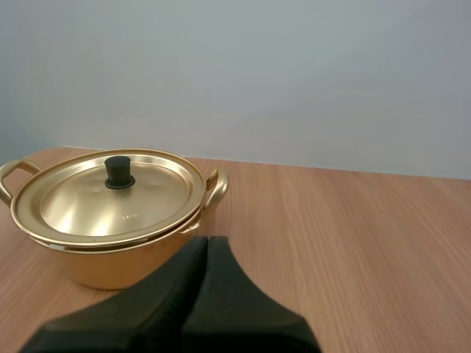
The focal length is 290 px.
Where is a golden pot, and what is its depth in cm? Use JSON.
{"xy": [118, 220], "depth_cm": 23.5}
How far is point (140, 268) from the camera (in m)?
0.242
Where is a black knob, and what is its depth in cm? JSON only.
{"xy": [118, 171], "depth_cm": 26.9}
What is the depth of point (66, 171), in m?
0.297
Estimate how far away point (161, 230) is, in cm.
22.2
